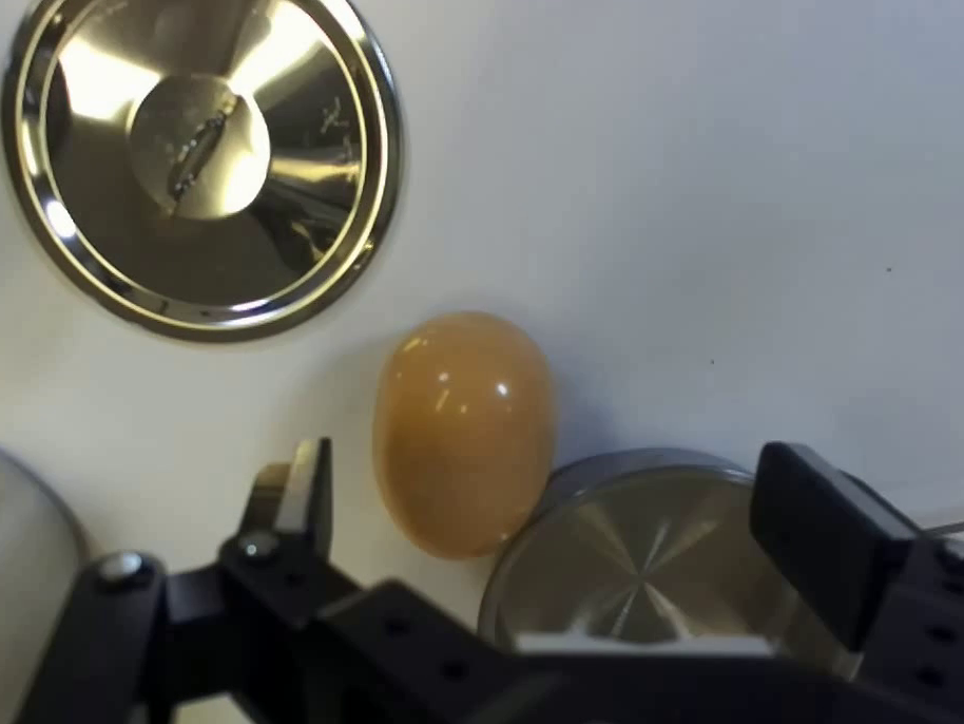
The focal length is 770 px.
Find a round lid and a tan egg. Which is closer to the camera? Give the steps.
Round lid: at (204, 158), depth ≈ 19.4 cm
Tan egg: at (464, 433), depth ≈ 17.3 cm
Comparison: 17.3 < 19.4
Answer: tan egg
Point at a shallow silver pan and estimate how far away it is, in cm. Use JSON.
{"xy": [646, 559], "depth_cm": 20.3}
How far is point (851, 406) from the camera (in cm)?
20.4
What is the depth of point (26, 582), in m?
0.21
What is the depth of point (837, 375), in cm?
20.1
